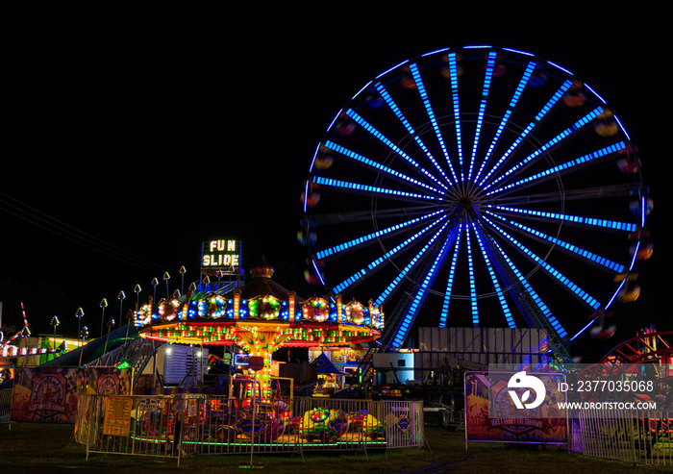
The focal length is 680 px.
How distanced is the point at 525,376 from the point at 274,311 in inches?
199

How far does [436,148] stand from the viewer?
25.9m

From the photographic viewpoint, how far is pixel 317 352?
42.2m

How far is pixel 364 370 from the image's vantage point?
3000 centimetres

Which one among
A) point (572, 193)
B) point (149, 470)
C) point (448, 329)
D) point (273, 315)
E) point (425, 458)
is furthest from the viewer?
point (448, 329)

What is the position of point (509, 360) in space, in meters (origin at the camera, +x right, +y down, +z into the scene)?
(7.63, 5.44, 29.86)

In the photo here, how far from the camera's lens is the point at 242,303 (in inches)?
534

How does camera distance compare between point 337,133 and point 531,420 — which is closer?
point 531,420

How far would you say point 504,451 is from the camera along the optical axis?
467 inches

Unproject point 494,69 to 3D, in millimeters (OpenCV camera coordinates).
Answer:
(5844, -6182, 24969)

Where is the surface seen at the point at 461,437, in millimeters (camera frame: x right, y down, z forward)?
(2827, 4563, 15344)

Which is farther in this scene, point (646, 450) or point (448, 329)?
point (448, 329)

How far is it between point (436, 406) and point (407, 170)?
9.29 m

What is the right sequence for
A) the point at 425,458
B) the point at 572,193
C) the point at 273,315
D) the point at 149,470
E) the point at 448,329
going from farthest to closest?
the point at 448,329 → the point at 572,193 → the point at 273,315 → the point at 425,458 → the point at 149,470

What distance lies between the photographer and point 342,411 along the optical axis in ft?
37.4

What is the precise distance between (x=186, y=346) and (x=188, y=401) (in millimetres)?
23067

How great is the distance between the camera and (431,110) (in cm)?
2583

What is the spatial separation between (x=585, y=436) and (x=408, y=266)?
14.8 metres

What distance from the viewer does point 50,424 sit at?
16891 millimetres

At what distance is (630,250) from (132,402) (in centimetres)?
1831

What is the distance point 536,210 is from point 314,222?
8329mm

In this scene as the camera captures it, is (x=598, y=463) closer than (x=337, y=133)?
Yes

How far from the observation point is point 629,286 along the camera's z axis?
75.8ft
